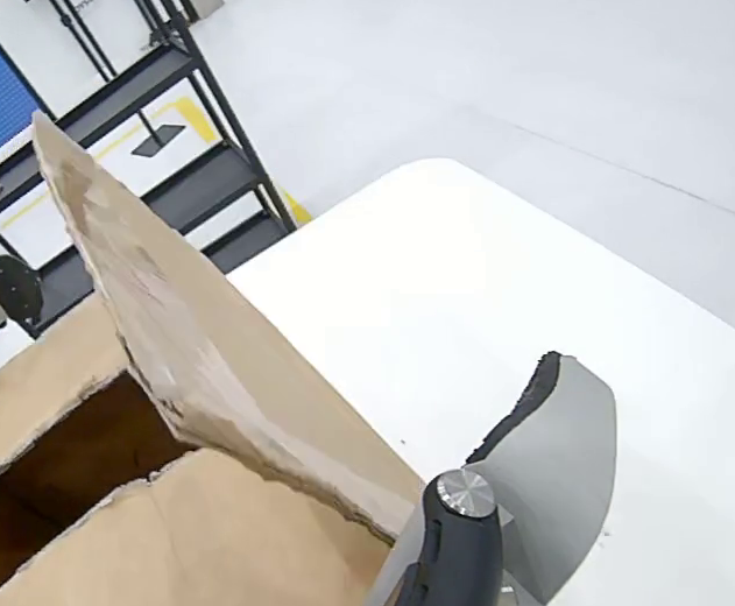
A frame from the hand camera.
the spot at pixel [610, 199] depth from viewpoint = 1.4 m.
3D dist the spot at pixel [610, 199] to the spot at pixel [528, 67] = 0.7 m.
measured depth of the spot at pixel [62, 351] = 0.3 m.
